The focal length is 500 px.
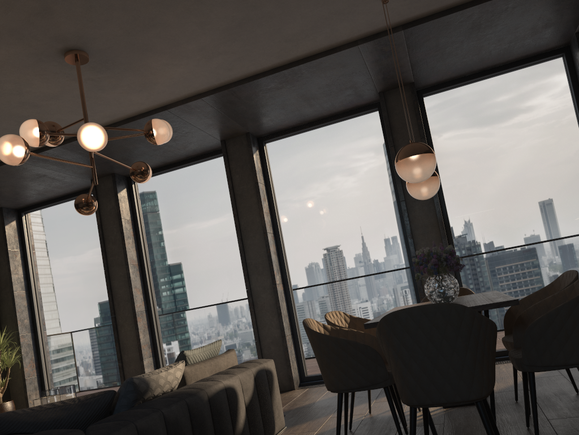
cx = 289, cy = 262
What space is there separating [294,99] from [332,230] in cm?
152

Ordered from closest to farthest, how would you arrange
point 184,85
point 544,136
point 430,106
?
1. point 184,85
2. point 544,136
3. point 430,106

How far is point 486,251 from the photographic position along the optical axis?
17.3ft

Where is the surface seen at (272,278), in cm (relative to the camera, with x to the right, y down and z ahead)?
(-20, 18, 570)

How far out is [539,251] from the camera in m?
5.11

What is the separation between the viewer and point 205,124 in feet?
17.6

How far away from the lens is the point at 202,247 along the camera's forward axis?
249 inches

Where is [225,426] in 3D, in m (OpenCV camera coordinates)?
(-0.35, 0.89, 2.73)

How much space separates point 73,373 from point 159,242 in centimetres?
224

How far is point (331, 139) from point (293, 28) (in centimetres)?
201

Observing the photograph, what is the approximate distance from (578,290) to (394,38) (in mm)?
2639

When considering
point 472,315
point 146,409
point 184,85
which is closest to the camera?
point 472,315

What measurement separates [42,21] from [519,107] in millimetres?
4457

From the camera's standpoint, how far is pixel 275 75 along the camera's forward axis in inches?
179

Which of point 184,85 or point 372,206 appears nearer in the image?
point 184,85

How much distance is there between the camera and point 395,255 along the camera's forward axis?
5.57m

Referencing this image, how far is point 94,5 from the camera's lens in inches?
127

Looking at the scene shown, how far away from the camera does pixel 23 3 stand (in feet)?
10.1

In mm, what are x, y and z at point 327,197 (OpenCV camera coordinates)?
(446, -762, 5829)

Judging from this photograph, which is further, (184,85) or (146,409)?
(184,85)

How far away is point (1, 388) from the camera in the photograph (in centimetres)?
635

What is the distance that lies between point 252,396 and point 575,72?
179 inches

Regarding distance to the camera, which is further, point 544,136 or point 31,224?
point 31,224
